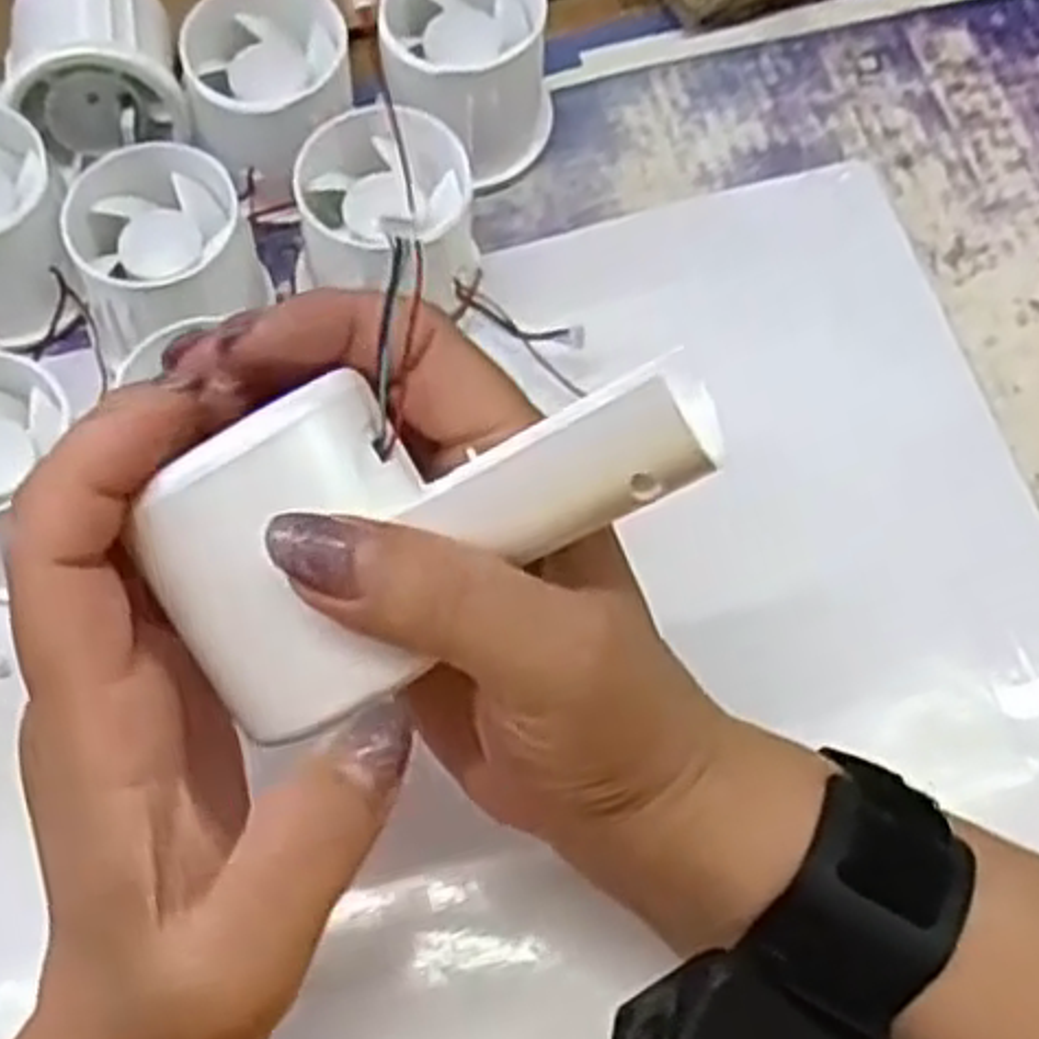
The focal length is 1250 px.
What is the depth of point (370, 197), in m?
0.352
